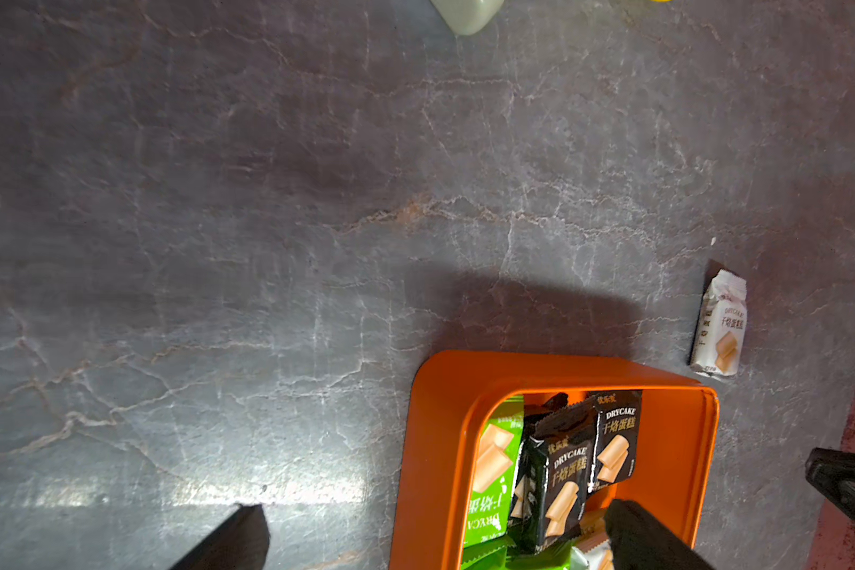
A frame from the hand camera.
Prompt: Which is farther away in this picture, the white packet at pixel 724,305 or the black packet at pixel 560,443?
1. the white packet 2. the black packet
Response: 1

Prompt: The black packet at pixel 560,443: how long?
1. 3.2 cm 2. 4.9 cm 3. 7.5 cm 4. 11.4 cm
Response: 3

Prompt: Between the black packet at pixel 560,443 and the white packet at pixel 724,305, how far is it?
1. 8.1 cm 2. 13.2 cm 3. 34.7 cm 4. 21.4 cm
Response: 4

